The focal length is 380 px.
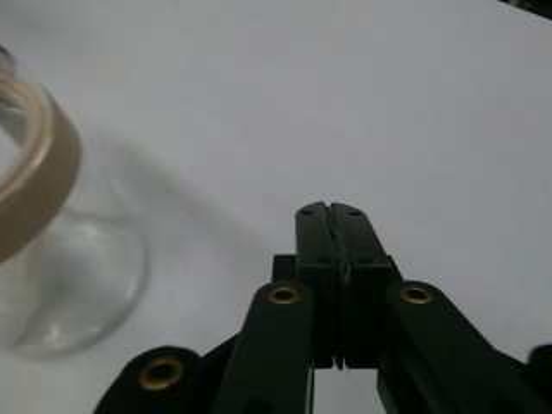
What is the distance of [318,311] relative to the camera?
76mm

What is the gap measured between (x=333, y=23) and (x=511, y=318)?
0.248 metres

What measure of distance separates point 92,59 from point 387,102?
21.6 centimetres

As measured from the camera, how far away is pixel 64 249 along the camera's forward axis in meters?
0.198

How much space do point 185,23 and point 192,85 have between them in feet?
0.252

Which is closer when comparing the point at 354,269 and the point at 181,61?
the point at 354,269

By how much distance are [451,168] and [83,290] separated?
21.0cm

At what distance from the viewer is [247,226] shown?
0.659ft

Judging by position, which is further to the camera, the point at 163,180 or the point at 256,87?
the point at 256,87

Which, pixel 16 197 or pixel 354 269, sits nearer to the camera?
pixel 354 269

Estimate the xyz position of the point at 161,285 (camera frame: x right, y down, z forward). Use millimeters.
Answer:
(-55, 38, 185)

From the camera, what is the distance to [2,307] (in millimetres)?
181

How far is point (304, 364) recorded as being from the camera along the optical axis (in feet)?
0.174

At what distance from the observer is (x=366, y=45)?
283mm

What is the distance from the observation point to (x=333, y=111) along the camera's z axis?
0.246 m

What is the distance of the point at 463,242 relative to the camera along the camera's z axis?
0.192m

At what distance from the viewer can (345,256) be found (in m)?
0.080

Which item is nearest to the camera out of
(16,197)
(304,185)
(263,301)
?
(263,301)

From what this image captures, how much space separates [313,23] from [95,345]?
0.271 metres

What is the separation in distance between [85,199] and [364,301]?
188mm

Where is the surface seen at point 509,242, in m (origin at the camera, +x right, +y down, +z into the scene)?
(0.124, 0.019, 0.191)

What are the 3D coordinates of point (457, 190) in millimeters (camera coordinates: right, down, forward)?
(105, -9, 210)

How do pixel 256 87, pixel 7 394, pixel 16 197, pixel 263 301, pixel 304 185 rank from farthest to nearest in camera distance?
pixel 256 87 → pixel 304 185 → pixel 7 394 → pixel 16 197 → pixel 263 301
